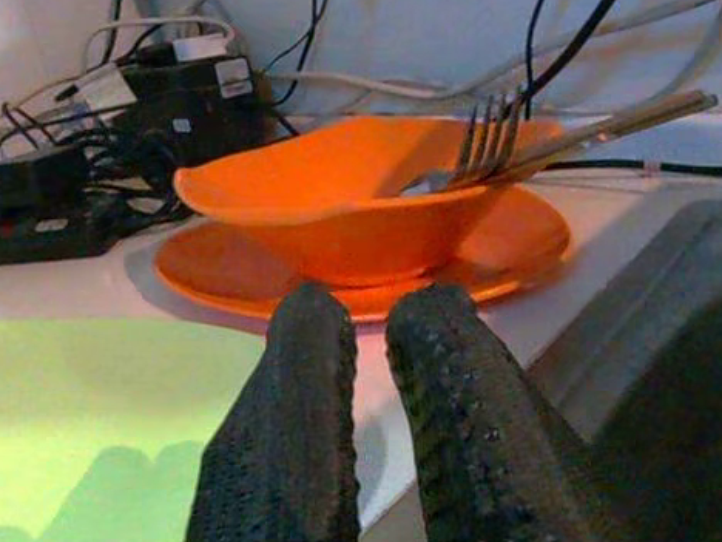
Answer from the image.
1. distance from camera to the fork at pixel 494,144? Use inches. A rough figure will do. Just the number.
9
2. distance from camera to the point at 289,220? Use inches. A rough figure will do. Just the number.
9
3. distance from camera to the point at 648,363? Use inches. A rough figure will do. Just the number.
9
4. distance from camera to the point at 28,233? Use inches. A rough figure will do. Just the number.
17
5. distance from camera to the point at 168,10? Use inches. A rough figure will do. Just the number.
27
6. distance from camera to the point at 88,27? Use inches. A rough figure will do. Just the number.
27
